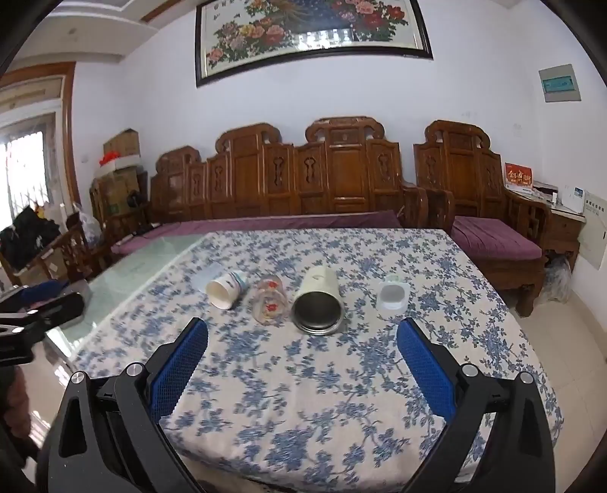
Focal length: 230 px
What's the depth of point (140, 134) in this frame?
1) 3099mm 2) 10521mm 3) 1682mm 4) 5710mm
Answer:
3)
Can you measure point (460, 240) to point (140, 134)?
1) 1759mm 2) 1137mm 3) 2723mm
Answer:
3)
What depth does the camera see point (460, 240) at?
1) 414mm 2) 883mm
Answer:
2)
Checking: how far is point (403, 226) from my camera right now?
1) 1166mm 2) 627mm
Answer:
1)
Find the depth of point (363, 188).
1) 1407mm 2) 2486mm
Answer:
1)
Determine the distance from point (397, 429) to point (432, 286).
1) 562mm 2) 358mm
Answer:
2)
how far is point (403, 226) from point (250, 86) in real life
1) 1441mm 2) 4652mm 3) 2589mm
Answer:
1)
